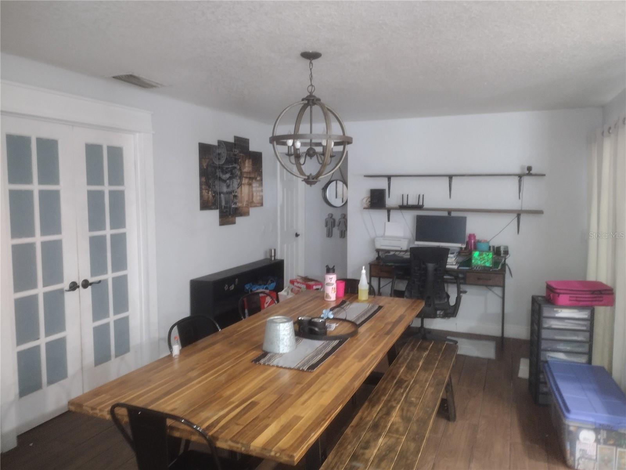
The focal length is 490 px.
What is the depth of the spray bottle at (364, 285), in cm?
384.3
